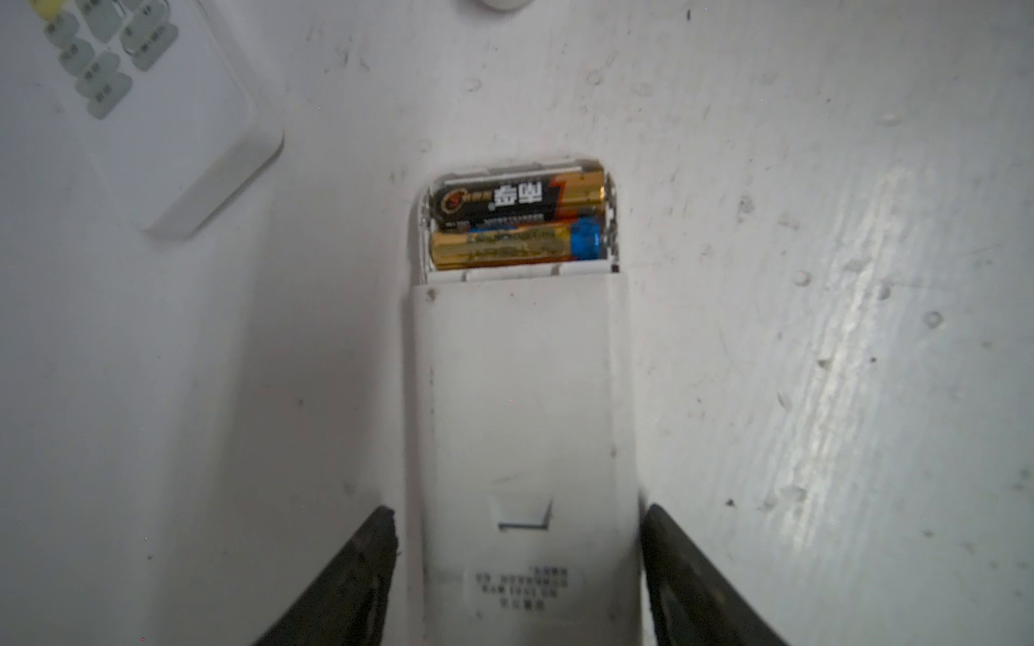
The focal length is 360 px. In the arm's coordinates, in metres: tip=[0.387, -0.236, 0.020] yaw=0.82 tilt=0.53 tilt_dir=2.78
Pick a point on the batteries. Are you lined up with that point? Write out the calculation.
Batteries: pixel (517, 221)
Going straight down, the gripper lands at: (511, 524)
Error right in the image ≈ 0.002 m
Error up in the image ≈ 0.072 m
Image right, in the arm's axes = (cos(yaw), sin(yaw)) = (cos(0.82), sin(0.82)) = (0.682, 0.731)
Image up, in the arm's axes = (-sin(yaw), cos(yaw)) = (-0.731, 0.682)
Move = error right × image right + error up × image up = 0.002 × (0.682, 0.731) + 0.072 × (-0.731, 0.682) = (-0.051, 0.051) m
New position = tip + move = (0.387, -0.236) + (-0.051, 0.051) = (0.336, -0.185) m
Distance to move = √((-0.051)² + 0.051²) = 0.072 m
Lined up (within 0.02 m)? 0.072 ≥ 0.02, so no
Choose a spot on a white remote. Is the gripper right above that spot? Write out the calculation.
White remote: pixel (520, 419)
Going straight down, the gripper lands at: (511, 524)
Error right in the image ≈ 0.004 m
Error up in the image ≈ 0.027 m
Image right, in the arm's axes = (cos(yaw), sin(yaw)) = (cos(0.82), sin(0.82)) = (0.682, 0.731)
Image up, in the arm's axes = (-sin(yaw), cos(yaw)) = (-0.731, 0.682)
Move = error right × image right + error up × image up = 0.004 × (0.682, 0.731) + 0.027 × (-0.731, 0.682) = (-0.017, 0.021) m
New position = tip + move = (0.387, -0.236) + (-0.017, 0.021) = (0.370, -0.215) m
Distance to move = √((-0.017)² + 0.021²) = 0.027 m
Lined up (within 0.02 m)? 0.027 ≥ 0.02, so no
